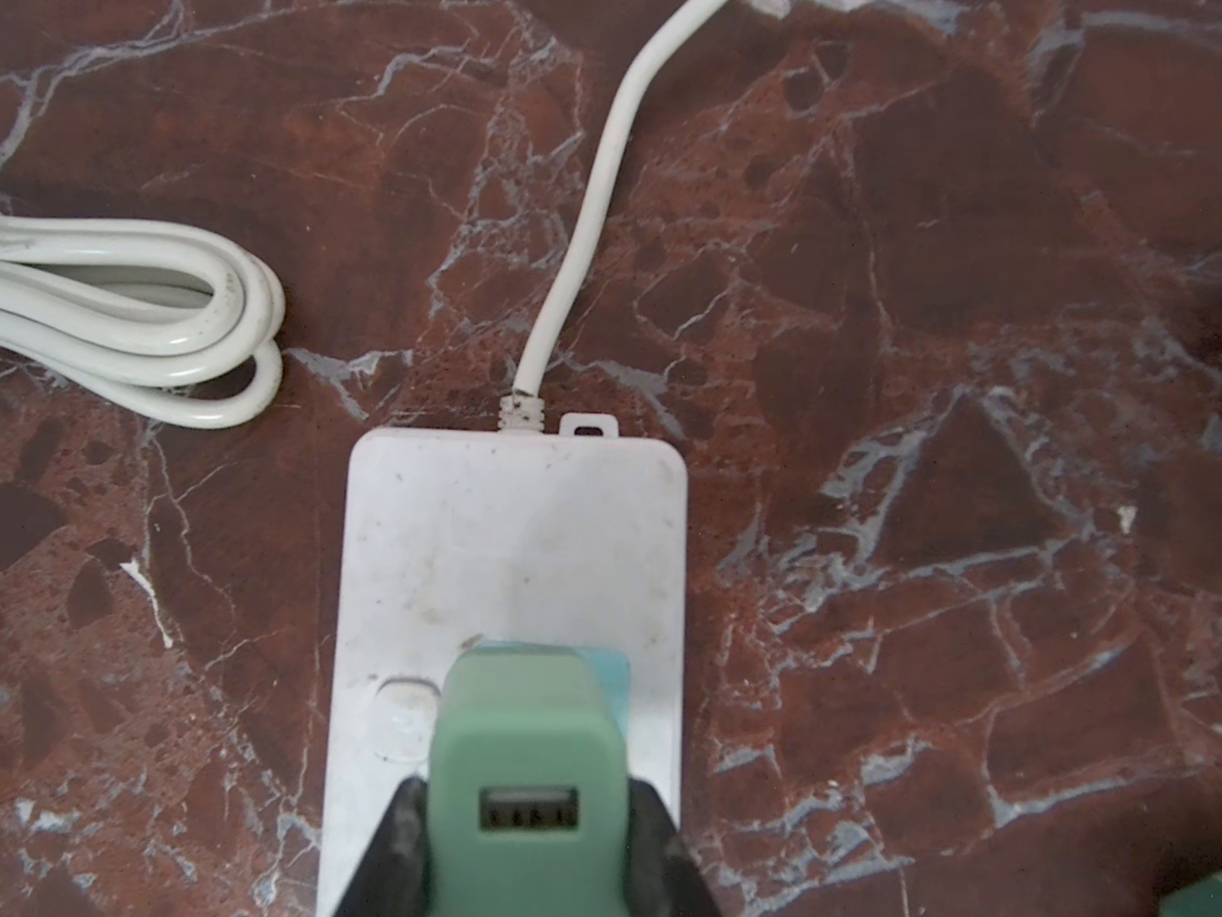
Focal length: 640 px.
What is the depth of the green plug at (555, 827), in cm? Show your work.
Physical span ≈ 2.4 cm
Edge pixels: (428, 827), (627, 827)
Span in the image = 627 - 428 = 199 px
Depth = focal length * physical span / span in the image = 640 * 2.4 / 199 = 7.7 cm
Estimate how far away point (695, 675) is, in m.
0.17
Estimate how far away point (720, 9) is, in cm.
18.7
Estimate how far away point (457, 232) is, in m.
0.19
